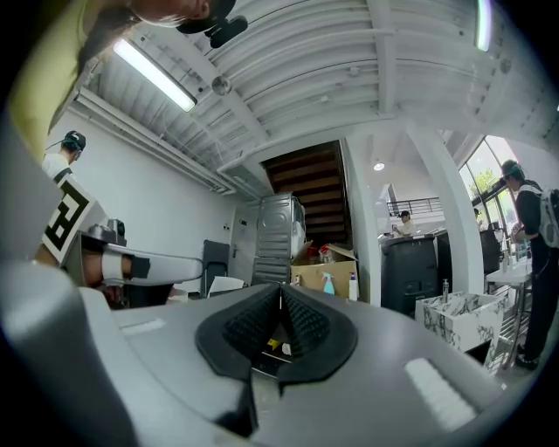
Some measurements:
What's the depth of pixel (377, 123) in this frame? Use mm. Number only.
1155
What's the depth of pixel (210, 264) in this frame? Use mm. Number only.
2286
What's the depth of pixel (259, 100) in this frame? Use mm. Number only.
1290
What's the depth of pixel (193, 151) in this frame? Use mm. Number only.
2042
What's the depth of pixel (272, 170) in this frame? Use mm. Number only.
2298
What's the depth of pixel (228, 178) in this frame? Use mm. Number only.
2345
